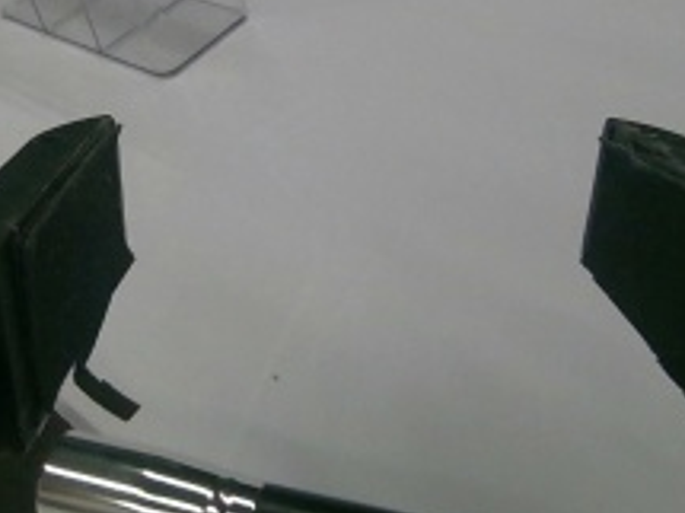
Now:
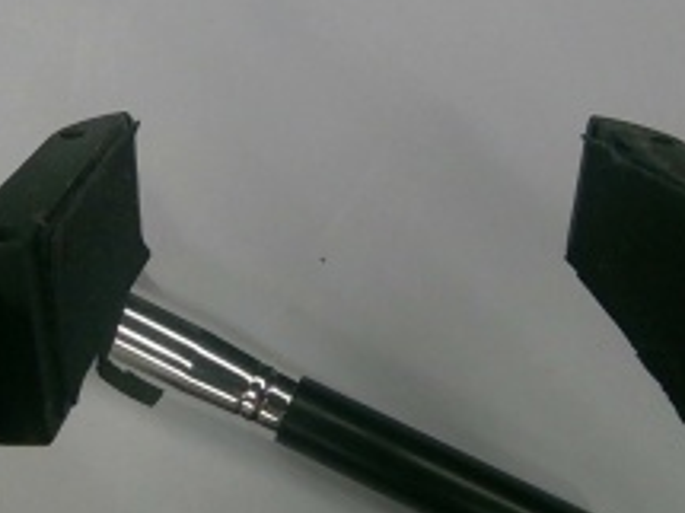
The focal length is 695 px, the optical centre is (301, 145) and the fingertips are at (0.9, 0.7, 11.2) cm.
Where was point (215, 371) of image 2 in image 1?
[169, 492]
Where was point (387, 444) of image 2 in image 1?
out of view
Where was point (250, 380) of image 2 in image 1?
[209, 495]
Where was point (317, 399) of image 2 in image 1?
[286, 501]
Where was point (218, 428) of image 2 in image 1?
out of view
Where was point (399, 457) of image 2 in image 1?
out of view
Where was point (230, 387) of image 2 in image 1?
[189, 505]
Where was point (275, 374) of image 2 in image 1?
[236, 485]
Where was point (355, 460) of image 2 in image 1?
out of view
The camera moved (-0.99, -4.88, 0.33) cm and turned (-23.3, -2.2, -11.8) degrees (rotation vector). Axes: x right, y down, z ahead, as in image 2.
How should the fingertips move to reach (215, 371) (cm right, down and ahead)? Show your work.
Same point in image 1: (169, 492)
Lens distortion: small
With the camera's turn undone = (169, 492) rotated by (23.3, 2.2, 11.8) degrees = (174, 158)
Shift in y = 158 - 371 = -213 px
Pixels from centre = 158 - 145 = 13 px
Depth = (focal length * move down - pixels from centre * move ahead) / shift = (695 * (-4.88) - 13 * 0.33) / (-213) = (-3391.6 - 4.29) / (-213) = -3395.89 / (-213) = 15.9 cm
Right of the camera = (x - centre x) * depth / focal length = (215 - 301) * 15.9 / 695 = -2.0 cm
Down from the camera = (y - centre y) * depth / focal length = (371 - 145) * 15.9 / 695 = 5.2 cm
From the fingertips = (right, down, depth) - fingertips = (-2.0, 5.2, 15.9) - (0.9, 0.7, 11.2) = (-2.9, 4.5, 4.7) cm
Between the fingers? no
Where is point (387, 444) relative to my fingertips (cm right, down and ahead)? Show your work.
Same point in image 1: out of view, so can't triangulate
Depth by eye: about 15.5 cm
Right of the camera = (x - centre x) * depth / focal length = (387 - 301) * 15.5 / 695 = 1.9 cm
Down from the camera = (y - centre y) * depth / focal length = (444 - 145) * 15.5 / 695 = 6.7 cm
From the fingertips = (right, down, depth) - fingertips = (1.9, 6.7, 15.5) - (0.9, 0.7, 11.2) = (1.0, 6.0, 4.3) cm
Between the fingers? no
